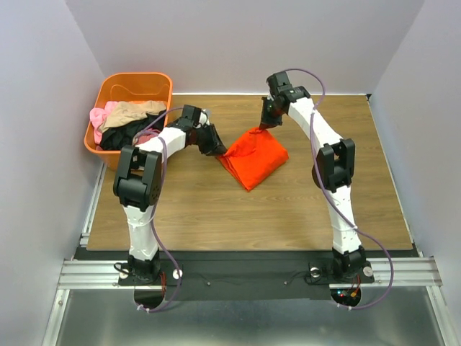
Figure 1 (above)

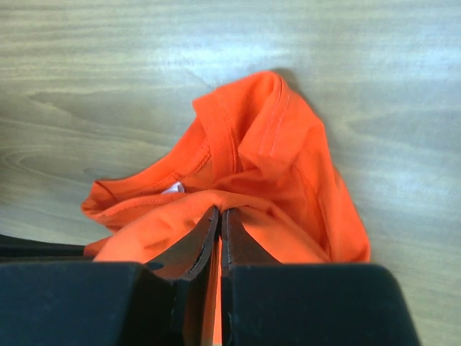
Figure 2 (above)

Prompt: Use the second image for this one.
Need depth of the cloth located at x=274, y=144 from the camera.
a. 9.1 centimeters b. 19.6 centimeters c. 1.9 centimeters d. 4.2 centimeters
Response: b

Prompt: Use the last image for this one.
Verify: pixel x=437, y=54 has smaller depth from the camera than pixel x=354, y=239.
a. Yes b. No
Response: a

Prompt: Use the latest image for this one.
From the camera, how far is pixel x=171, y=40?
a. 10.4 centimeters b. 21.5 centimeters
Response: b

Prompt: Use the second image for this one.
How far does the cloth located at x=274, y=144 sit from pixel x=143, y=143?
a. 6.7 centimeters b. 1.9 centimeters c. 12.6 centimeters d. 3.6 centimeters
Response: c

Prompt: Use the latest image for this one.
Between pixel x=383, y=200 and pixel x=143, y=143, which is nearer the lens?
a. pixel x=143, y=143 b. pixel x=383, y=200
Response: b

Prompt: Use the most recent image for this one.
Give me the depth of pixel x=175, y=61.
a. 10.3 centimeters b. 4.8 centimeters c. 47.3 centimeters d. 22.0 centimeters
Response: d

